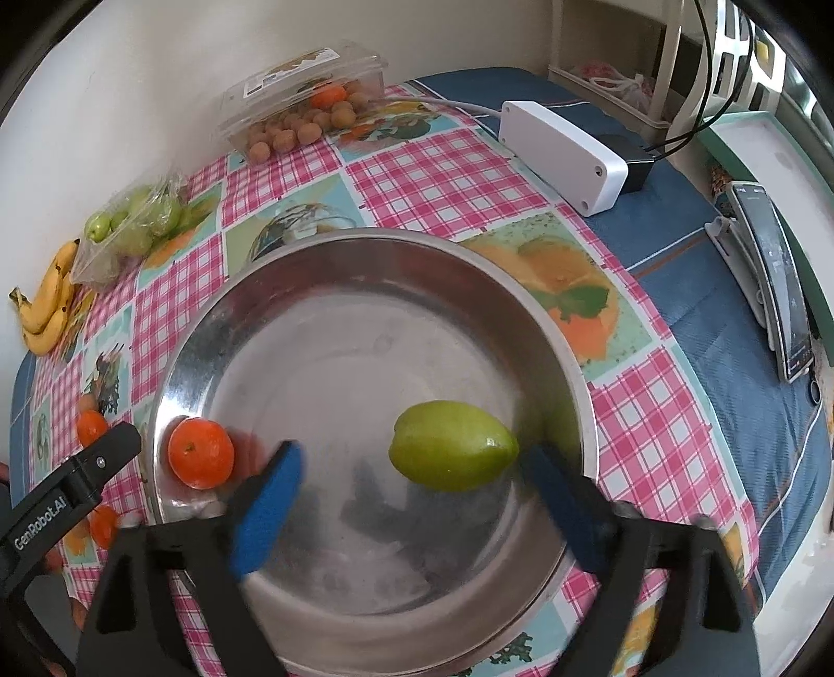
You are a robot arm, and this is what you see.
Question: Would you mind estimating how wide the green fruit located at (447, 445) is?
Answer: 5.0 centimeters

